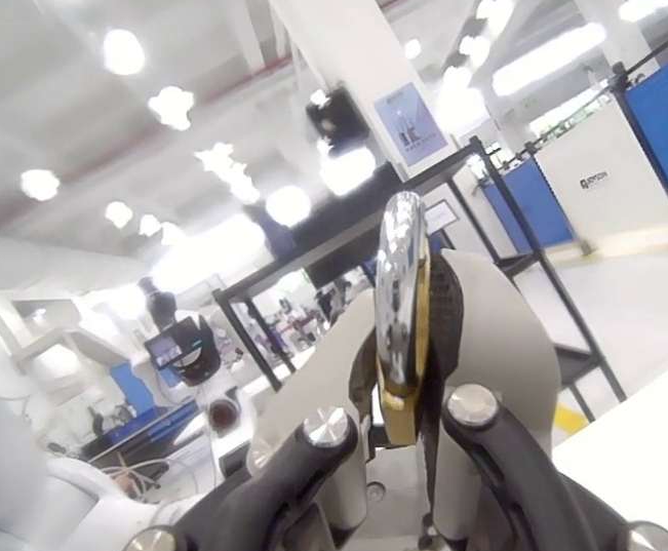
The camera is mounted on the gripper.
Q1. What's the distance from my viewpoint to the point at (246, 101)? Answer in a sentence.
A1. Seen from the camera, the point at (246, 101) lies at a depth of 5.35 m.

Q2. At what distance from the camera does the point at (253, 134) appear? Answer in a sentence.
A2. The distance between the lens and the point at (253, 134) is 5.92 m.

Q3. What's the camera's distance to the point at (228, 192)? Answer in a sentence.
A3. Relative to the camera, the point at (228, 192) sits at a depth of 6.29 m.

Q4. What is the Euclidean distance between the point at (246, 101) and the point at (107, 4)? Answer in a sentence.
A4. The 3D distance between the point at (246, 101) and the point at (107, 4) comes to 1.81 m.

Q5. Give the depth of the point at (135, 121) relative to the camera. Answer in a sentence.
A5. In this image, the depth of the point at (135, 121) is roughly 5.09 m.

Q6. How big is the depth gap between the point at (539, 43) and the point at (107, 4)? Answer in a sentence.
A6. Measured from the camera, the point at (539, 43) sits behind the point at (107, 4) by 2.05 m.

